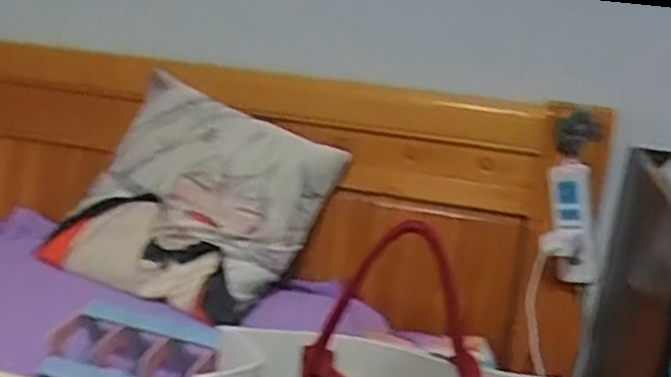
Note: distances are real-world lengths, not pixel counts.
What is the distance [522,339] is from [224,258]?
0.479m

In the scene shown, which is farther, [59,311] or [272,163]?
[59,311]

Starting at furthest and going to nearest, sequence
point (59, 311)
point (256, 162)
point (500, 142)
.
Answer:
point (59, 311) → point (256, 162) → point (500, 142)

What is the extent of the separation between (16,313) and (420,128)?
817 mm

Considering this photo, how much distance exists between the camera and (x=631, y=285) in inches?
38.56

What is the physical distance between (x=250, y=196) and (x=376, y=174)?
0.665 ft

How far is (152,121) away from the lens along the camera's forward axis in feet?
3.854

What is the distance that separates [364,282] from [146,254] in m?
0.355

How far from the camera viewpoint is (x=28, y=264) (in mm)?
1281

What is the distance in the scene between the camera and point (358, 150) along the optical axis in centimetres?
121.1

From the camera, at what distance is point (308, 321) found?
44.33 inches

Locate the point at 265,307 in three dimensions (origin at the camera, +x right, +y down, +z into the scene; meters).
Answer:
(-0.108, 0.184, 1.093)

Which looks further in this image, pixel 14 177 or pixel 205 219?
pixel 14 177

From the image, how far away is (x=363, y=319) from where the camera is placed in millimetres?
1182

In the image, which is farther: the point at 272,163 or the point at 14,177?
the point at 14,177

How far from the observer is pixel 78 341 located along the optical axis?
2.785 feet

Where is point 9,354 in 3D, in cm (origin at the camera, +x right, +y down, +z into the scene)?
(-59.7, 30.4, 129.7)

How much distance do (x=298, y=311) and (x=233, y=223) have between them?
0.174 m

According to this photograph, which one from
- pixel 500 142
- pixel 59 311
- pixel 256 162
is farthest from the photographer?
pixel 59 311

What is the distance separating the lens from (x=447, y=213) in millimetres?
1119

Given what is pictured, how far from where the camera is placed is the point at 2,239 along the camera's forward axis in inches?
50.64

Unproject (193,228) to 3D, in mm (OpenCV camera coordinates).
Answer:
(-219, 62, 1096)

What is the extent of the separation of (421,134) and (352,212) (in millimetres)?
199
